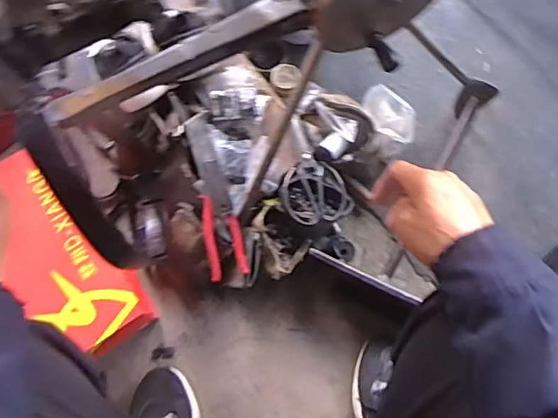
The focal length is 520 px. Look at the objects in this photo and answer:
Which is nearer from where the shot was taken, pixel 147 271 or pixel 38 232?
pixel 38 232

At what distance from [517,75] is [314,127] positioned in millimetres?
404

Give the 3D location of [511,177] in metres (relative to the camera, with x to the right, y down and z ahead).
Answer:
(0.391, -0.053, 0.838)

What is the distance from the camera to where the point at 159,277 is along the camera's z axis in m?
0.812

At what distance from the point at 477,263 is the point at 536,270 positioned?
43 millimetres

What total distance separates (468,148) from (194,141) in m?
0.471

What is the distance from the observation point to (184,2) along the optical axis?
94.5 cm

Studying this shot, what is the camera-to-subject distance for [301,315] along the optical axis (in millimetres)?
804

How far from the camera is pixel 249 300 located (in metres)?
0.815

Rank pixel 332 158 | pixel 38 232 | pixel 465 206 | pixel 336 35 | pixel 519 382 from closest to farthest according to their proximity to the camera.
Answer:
pixel 519 382
pixel 465 206
pixel 336 35
pixel 38 232
pixel 332 158

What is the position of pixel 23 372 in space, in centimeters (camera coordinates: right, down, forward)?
(-17.7, 11.0, 40.0)

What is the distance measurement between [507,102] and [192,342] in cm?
64.9

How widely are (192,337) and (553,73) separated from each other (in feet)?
2.641

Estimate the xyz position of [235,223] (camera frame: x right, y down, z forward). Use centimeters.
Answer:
(-6.0, 1.8, 76.2)

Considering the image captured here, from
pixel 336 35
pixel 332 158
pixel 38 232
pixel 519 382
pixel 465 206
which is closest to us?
pixel 519 382

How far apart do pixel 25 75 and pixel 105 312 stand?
0.417 metres

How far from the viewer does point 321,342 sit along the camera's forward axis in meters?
0.797

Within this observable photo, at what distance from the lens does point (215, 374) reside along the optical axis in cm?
80.0

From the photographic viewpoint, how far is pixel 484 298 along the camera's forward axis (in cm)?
37.8

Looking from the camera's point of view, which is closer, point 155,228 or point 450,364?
point 450,364

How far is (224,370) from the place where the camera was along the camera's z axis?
0.801 meters

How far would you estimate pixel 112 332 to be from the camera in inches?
27.82

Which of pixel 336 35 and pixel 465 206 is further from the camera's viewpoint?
pixel 336 35
